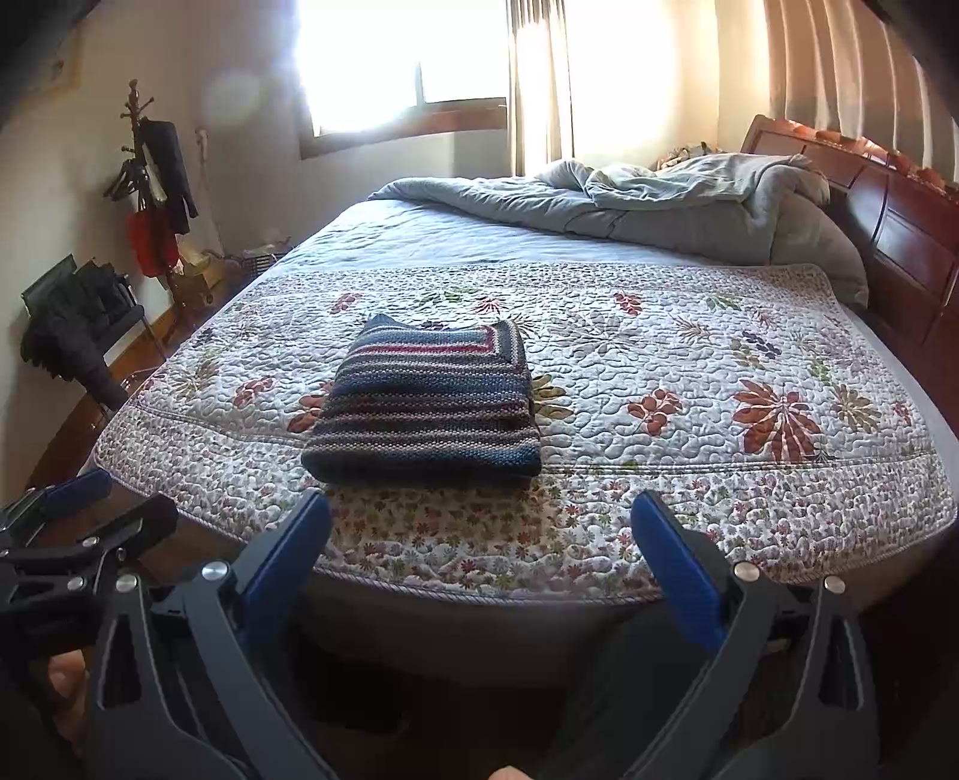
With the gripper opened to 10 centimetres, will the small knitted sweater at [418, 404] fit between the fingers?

no

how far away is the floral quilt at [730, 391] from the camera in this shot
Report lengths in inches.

17.7 inches

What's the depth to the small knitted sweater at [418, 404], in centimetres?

40.0 centimetres

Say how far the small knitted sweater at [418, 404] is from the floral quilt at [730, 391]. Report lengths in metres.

0.437 metres

